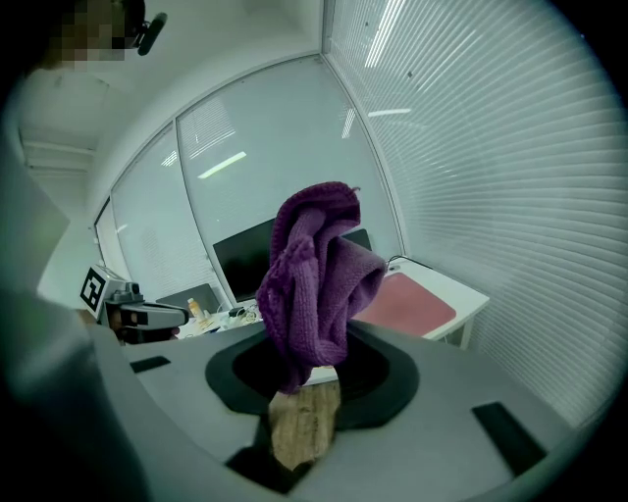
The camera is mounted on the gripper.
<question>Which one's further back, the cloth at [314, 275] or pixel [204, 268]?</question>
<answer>pixel [204, 268]</answer>
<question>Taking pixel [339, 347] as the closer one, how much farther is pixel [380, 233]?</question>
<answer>80.8 cm</answer>
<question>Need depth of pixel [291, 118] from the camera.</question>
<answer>73.9 cm</answer>
